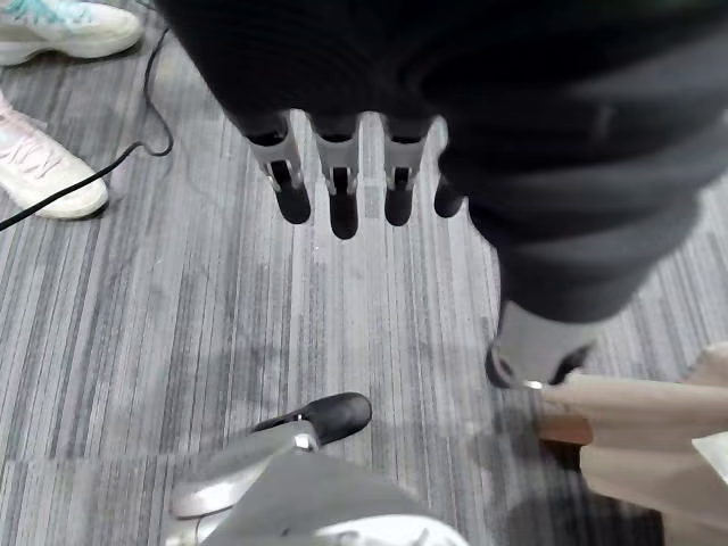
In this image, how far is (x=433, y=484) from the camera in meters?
0.554

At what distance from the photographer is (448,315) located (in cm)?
64.5

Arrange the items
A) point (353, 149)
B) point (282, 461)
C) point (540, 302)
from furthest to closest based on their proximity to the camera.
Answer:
point (282, 461), point (353, 149), point (540, 302)

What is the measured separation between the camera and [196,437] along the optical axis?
0.520 meters

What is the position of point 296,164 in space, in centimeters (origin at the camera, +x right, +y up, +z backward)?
(-3.1, 4.6, -13.2)

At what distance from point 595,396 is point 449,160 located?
505 millimetres

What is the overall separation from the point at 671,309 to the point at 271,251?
855mm

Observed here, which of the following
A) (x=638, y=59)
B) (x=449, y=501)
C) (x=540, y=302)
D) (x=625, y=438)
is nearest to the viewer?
(x=638, y=59)

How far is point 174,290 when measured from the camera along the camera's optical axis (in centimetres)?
57.8

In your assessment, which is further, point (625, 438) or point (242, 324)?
point (242, 324)

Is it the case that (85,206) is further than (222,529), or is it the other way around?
(85,206)

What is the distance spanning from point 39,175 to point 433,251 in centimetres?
68.5

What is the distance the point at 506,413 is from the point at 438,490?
0.177 meters

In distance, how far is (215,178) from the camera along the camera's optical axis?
0.646 meters

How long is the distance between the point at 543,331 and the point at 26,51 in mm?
980

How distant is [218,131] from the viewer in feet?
2.212

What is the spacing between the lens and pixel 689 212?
0.202ft

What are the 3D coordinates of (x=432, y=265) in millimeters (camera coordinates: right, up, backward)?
(112, 35, -669)

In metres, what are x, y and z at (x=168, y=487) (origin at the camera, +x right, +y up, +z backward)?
(-0.298, -0.293, -0.492)

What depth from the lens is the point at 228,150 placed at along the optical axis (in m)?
0.666

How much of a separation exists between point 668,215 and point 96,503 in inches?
26.81

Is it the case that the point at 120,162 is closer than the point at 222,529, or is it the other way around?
the point at 222,529

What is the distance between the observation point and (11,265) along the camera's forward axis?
0.542m
